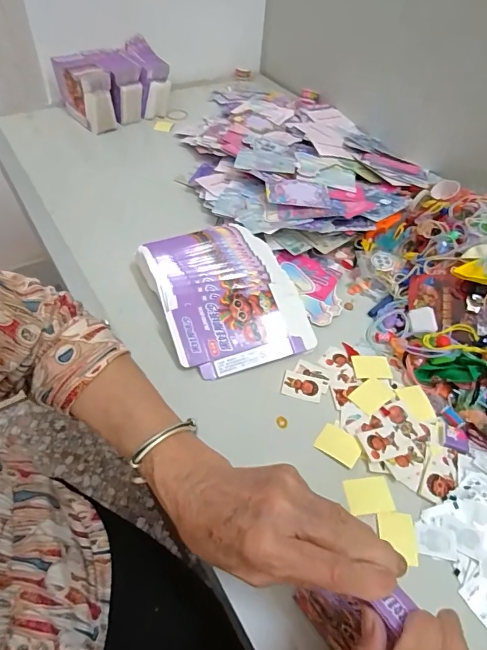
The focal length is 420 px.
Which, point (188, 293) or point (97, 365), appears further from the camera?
point (188, 293)

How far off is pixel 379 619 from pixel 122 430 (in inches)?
7.84

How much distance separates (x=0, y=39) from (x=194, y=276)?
34.65 inches

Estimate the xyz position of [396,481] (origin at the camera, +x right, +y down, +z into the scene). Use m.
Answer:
(0.137, 0.140, 0.375)

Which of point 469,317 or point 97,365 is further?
point 469,317

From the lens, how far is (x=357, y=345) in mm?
476

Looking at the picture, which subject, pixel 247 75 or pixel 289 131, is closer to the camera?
pixel 289 131

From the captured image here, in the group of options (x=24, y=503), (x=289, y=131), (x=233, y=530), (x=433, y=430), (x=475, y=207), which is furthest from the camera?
(x=289, y=131)

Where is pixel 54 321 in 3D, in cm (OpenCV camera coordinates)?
(-15.0, -0.3, 33.2)

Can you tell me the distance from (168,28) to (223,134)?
508 mm

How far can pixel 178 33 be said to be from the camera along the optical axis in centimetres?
103.4

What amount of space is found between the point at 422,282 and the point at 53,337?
405 mm

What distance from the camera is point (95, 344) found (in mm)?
337

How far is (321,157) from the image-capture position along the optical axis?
66.0cm

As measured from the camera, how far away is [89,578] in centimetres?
36.1

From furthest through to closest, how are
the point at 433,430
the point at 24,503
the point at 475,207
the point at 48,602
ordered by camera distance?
the point at 475,207
the point at 433,430
the point at 24,503
the point at 48,602

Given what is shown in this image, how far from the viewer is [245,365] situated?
0.444 meters

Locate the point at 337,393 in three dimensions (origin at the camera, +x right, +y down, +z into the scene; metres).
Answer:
(0.097, 0.071, 0.432)

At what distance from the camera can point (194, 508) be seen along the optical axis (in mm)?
262

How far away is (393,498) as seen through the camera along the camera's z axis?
36.7cm

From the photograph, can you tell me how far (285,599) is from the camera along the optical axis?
0.312m

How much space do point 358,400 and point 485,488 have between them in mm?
130

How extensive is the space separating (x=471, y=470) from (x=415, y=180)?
1.435 feet
